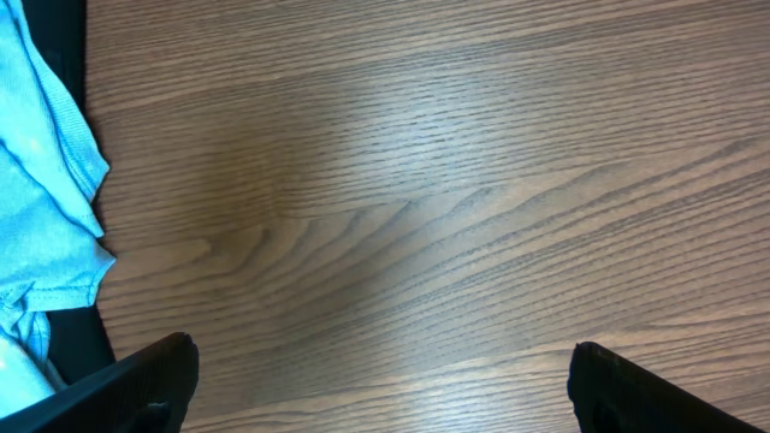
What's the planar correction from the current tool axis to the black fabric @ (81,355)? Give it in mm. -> The gripper should go 195 mm left and 116 mm down.
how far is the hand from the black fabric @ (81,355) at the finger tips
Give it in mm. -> 253 mm from the fingertips.
